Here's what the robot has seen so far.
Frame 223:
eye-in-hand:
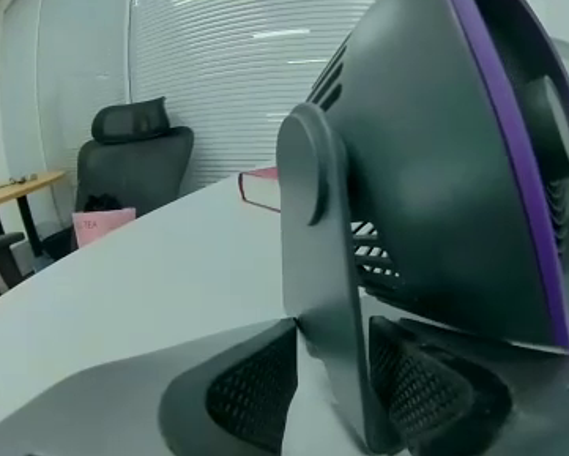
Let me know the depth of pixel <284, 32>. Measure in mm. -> 675 mm.
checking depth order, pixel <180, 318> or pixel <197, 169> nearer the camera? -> Pixel <180, 318>.
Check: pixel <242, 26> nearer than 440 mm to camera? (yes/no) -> No.
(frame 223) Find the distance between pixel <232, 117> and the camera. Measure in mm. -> 857 mm.
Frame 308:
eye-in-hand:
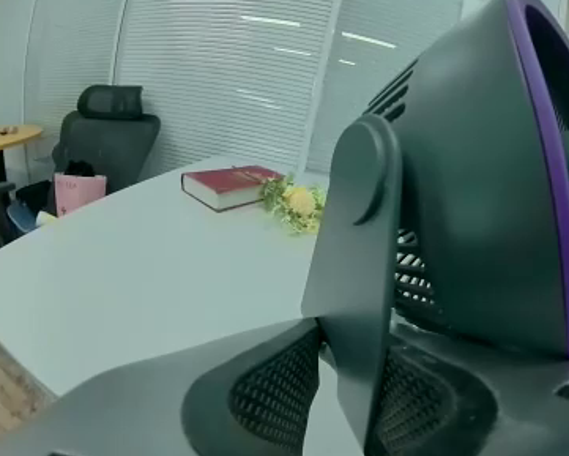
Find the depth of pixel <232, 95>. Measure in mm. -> 979 mm.
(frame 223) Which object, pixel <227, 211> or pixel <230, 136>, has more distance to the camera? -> Pixel <230, 136>.
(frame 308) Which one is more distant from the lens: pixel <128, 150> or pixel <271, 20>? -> Pixel <128, 150>.
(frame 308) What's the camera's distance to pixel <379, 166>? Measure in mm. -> 73 mm.
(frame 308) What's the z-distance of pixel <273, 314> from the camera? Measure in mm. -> 317 mm.
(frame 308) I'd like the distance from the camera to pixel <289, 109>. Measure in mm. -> 959 mm.
